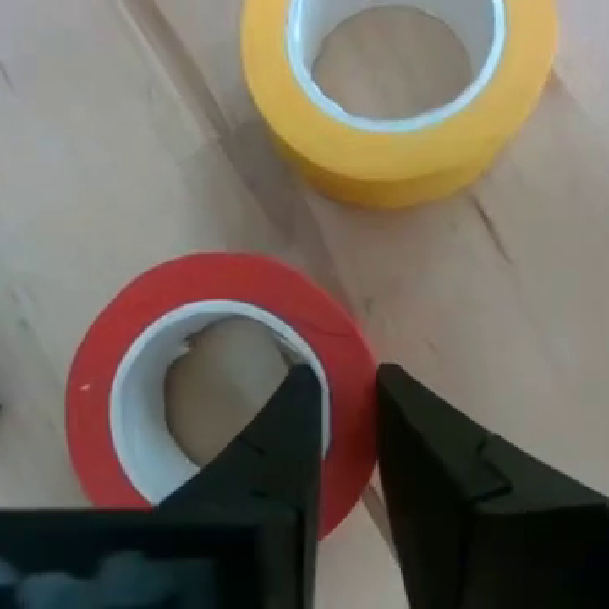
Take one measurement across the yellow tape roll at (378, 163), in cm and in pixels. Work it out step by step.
Physical size ≈ 5.3 cm
Opposite edges: (257, 104), (535, 104)
Size in pixels = 535 - 257 = 278 px
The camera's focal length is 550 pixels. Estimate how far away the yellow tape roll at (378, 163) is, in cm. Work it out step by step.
Depth = focal length * physical size / size in pixels = 550 * 5.3 / 278 = 10.5 cm
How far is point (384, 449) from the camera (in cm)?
9.7
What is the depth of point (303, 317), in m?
0.107
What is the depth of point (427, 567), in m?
0.078
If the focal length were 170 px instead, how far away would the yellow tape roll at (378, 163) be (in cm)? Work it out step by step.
Depth = focal length * physical size / size in pixels = 170 * 5.3 / 278 = 3.2 cm
